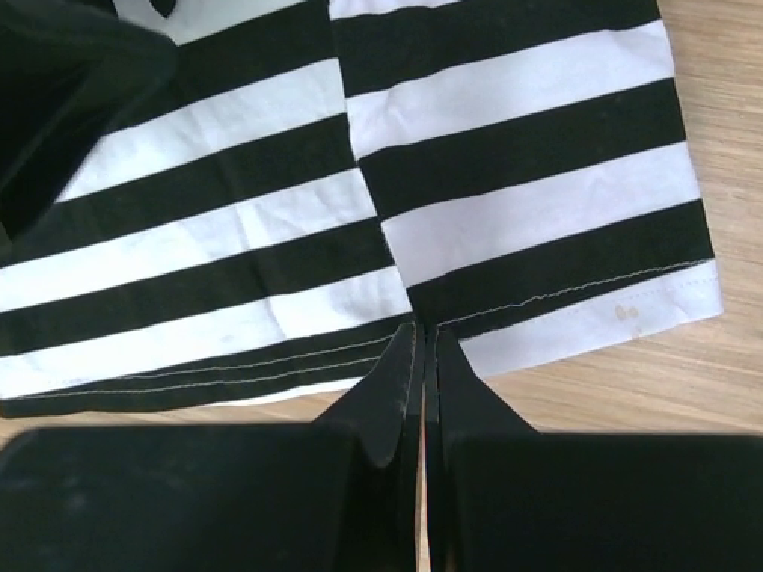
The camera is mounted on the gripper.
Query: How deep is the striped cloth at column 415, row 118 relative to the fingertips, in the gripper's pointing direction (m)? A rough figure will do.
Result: 0.08 m
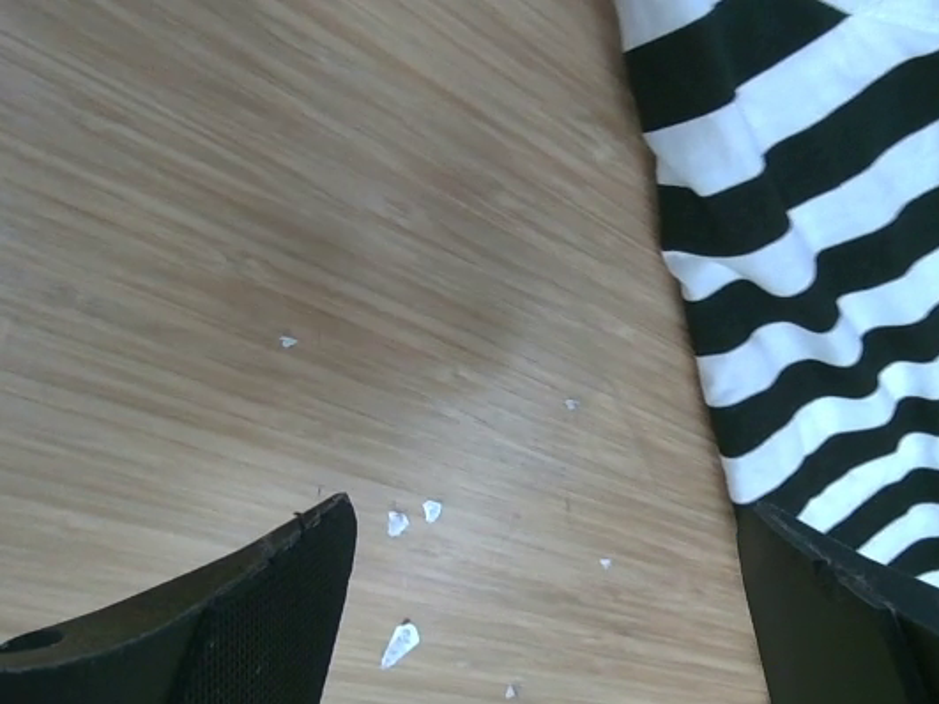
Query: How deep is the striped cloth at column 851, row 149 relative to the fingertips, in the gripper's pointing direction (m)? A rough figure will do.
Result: 0.11 m
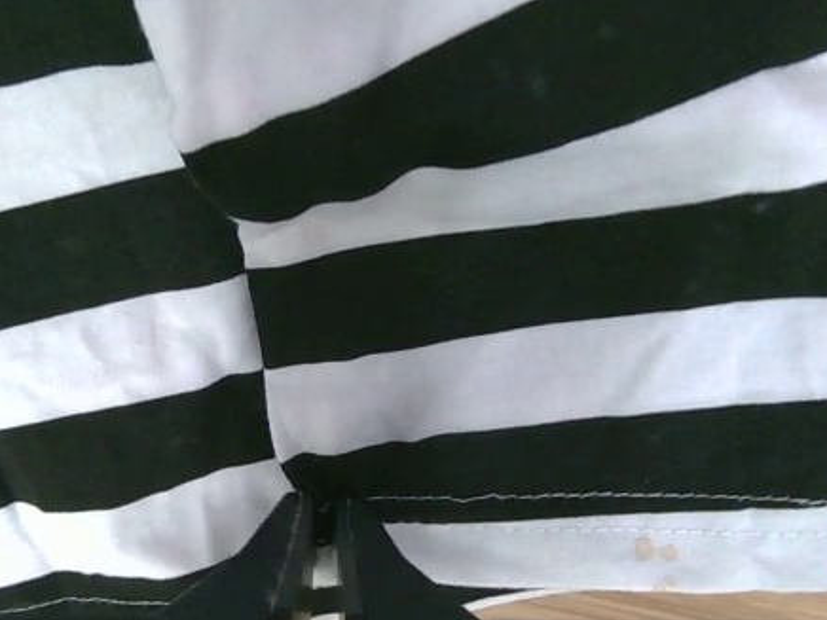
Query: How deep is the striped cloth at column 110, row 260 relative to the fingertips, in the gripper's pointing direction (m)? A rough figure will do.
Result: 0.02 m
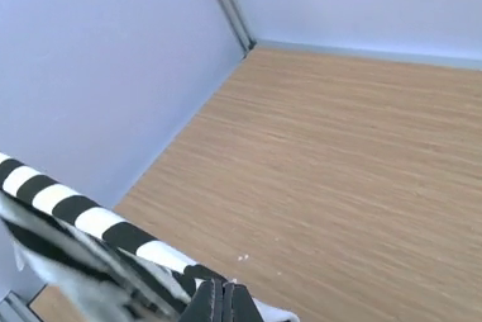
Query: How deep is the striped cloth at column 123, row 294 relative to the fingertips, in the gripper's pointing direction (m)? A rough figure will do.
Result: 0.05 m
